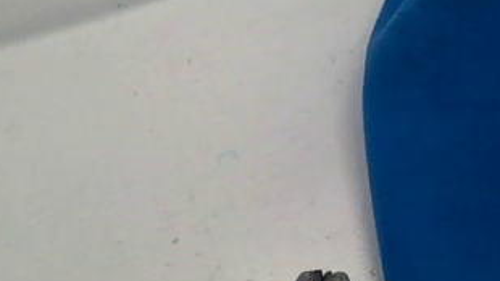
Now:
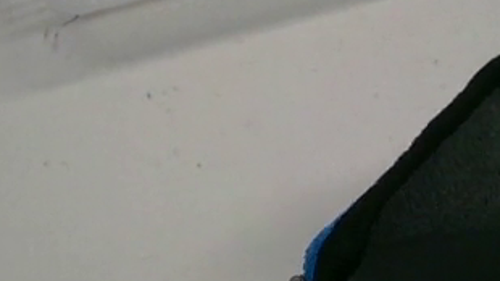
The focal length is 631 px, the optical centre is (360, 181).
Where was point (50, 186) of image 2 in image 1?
out of view
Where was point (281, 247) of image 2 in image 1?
[48, 239]
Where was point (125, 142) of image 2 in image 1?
out of view
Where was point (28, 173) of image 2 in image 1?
out of view
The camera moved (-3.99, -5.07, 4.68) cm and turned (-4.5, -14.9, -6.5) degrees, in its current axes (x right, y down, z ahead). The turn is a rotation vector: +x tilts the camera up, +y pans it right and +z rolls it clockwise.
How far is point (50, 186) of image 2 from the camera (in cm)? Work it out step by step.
Same point in image 1: out of view, so can't triangulate
Depth ~ 39.4 cm
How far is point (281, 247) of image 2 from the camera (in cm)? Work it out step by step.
Same point in image 1: (48, 239)
Lens distortion: small
Corrected for the turn = (48, 239) rotated by (4.5, 14.9, 6.5) degrees = (231, 163)
Parallax in y = 163 - 247 = -84 px
Pixels from centre = 163 - 181 = -18 px
Depth = (focal length * move down - pixels from centre * move ahead) / parallax = (631 * (-5.07) - (-18) * 4.68) / (-84) = (-3199.17 - (-84.24)) / (-84) = -3114.93 / (-84) = 37.1 cm
